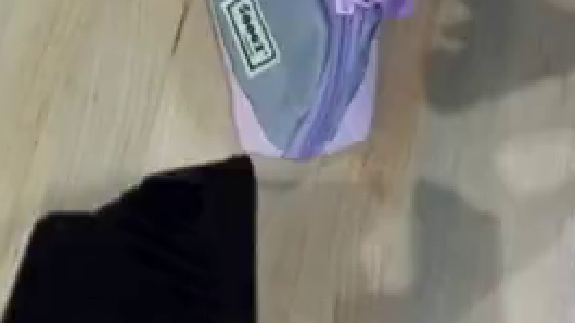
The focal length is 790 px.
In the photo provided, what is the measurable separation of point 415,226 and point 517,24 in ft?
0.414

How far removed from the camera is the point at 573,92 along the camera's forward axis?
1.430 feet

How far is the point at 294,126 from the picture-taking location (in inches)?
14.42

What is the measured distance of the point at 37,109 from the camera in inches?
16.40

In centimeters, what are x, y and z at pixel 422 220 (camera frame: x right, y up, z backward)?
(7.0, -3.0, -42.1)

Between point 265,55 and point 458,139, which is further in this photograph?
point 458,139

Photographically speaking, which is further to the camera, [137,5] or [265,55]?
[137,5]

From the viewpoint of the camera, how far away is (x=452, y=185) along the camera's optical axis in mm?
425

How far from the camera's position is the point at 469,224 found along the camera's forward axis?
0.422 meters

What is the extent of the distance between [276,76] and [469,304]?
6.26 inches

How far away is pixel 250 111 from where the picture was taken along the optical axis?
0.410 metres

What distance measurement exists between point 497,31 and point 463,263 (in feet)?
0.422

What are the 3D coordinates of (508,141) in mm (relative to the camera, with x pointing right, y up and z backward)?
(118, 11, -430)

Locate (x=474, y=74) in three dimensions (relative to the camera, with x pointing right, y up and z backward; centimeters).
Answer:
(10.1, 4.8, -43.4)

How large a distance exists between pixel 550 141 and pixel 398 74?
8.9 cm

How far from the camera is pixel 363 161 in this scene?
1.388 ft

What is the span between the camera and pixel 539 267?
0.422 meters

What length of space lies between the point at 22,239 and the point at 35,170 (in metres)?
0.037

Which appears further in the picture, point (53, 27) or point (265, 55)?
point (53, 27)

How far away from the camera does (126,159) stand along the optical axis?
16.36 inches

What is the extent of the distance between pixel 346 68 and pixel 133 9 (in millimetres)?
141
